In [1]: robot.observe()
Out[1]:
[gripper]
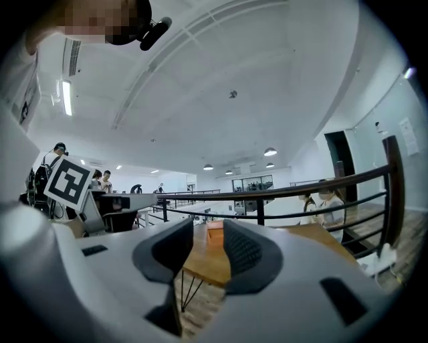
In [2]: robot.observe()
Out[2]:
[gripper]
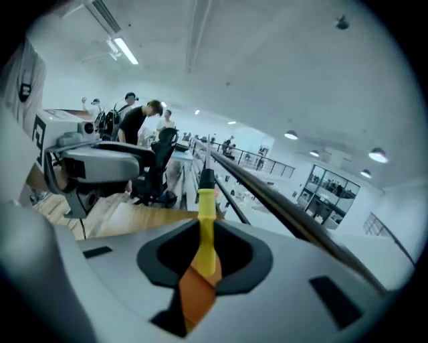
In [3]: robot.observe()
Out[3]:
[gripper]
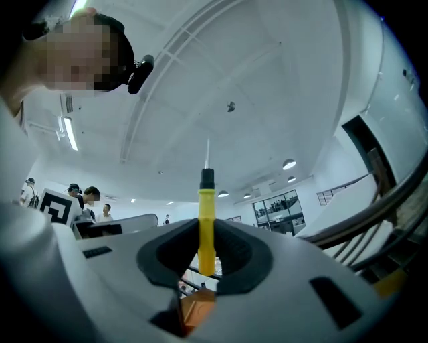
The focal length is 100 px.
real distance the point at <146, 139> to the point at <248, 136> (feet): 10.1
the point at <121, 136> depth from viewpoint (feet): 6.8
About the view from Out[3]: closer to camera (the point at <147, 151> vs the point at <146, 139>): point at <146, 139>
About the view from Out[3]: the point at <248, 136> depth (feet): 9.8
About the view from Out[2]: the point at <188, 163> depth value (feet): 5.1
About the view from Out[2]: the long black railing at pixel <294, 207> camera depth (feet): 0.8
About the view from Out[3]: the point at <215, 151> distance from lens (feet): 11.2
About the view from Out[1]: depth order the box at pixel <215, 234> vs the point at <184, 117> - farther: point at <184, 117>
